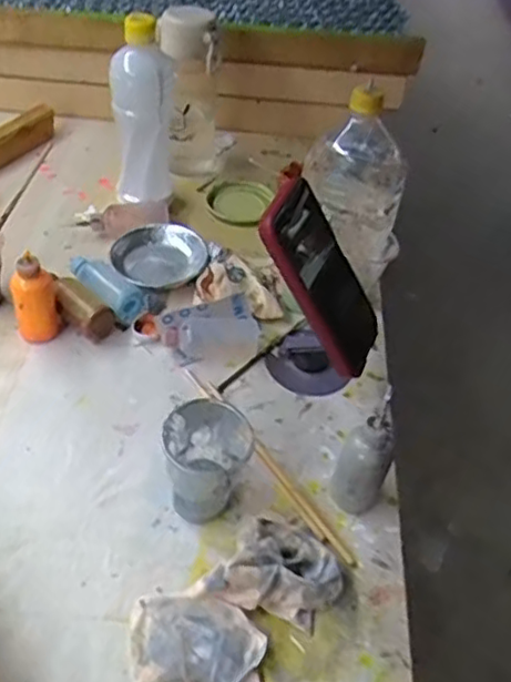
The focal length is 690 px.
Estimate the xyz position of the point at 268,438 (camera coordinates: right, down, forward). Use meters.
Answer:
(0.011, 0.083, 0.598)

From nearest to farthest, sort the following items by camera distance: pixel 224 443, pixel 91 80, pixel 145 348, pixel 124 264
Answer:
pixel 224 443 < pixel 145 348 < pixel 124 264 < pixel 91 80

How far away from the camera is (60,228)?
0.753 metres

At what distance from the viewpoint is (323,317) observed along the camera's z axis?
22.69 inches

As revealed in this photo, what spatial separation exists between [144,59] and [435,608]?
1216 mm

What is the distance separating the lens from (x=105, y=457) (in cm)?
56.9

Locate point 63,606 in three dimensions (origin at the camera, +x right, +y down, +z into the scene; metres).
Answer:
(-0.132, 0.182, 0.484)

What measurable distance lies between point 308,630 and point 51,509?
0.210 meters

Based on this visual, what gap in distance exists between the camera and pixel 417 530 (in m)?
1.571

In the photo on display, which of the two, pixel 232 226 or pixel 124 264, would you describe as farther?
pixel 232 226

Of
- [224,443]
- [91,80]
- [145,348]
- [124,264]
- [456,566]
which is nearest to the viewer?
[224,443]

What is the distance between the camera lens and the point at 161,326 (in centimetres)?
64.0

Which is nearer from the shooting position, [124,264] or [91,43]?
[124,264]

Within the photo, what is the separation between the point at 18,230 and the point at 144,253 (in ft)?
0.561

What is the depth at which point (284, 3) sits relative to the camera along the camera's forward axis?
37.00 inches

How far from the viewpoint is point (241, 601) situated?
0.489m

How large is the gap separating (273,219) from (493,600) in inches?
48.74

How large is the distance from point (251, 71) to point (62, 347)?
0.466 metres

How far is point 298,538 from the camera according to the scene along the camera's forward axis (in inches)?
20.73

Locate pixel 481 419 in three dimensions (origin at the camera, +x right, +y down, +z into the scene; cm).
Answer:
(57.9, 20.0, 182.9)

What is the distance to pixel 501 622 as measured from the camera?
144.8 centimetres

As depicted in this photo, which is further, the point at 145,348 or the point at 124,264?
the point at 124,264

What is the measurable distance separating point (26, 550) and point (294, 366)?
282 mm
